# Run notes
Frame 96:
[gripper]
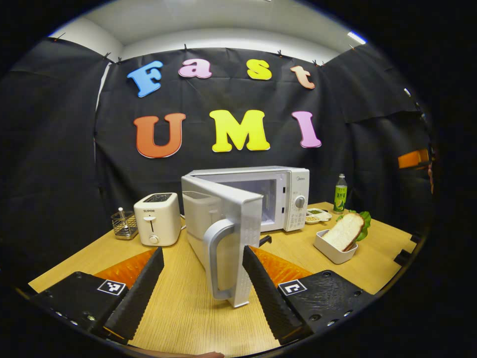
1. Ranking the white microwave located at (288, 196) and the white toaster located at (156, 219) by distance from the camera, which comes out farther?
the white microwave
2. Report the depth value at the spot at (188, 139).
83.9 centimeters
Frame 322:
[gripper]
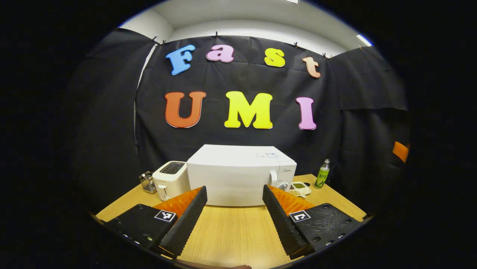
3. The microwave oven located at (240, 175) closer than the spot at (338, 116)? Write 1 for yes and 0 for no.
1
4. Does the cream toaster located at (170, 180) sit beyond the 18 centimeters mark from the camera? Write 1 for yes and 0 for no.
1
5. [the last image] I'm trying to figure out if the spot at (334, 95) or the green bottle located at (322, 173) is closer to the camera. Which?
the green bottle located at (322, 173)
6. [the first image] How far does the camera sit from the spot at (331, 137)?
103.9 centimeters
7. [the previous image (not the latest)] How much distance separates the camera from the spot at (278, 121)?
96.2 centimeters
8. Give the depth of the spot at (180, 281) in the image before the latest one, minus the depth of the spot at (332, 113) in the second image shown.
-57.5 centimeters
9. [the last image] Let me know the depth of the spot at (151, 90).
70.3 centimeters
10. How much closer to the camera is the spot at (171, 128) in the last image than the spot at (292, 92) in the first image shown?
19.8 centimeters
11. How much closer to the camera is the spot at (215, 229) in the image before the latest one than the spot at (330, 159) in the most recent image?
70.1 centimeters
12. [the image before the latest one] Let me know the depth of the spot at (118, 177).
73.3 centimeters
